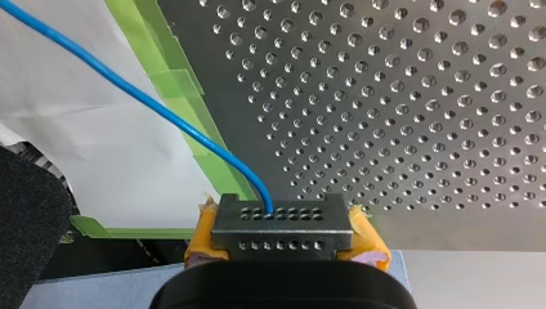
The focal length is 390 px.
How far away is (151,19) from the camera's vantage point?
0.928ft

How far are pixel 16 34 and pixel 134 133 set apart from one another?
0.430ft

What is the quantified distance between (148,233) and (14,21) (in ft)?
1.022

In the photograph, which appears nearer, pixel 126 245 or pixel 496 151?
pixel 496 151

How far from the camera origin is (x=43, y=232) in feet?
1.653

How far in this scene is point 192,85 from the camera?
317mm

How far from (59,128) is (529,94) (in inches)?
17.77

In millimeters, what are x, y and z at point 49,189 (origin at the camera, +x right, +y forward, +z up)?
(-304, 526, -33)

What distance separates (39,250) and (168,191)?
19.8 centimetres

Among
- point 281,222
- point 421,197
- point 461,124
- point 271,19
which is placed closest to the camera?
point 281,222

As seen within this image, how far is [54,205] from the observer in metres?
0.524

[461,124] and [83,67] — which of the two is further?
[83,67]

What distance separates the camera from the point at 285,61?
0.277 meters

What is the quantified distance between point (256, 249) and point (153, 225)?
0.447 metres

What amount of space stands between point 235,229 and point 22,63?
373 millimetres

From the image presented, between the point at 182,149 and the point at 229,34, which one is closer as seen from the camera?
the point at 229,34

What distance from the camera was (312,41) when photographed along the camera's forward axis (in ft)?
0.854

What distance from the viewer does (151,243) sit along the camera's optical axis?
3.164ft

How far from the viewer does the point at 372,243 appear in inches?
4.59

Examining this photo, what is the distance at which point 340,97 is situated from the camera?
0.947 ft

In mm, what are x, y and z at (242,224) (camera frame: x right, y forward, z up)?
(-9, 112, -17)

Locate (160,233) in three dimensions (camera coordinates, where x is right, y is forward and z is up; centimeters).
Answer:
(-15.8, 53.8, -9.5)

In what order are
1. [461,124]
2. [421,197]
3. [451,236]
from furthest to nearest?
1. [451,236]
2. [421,197]
3. [461,124]
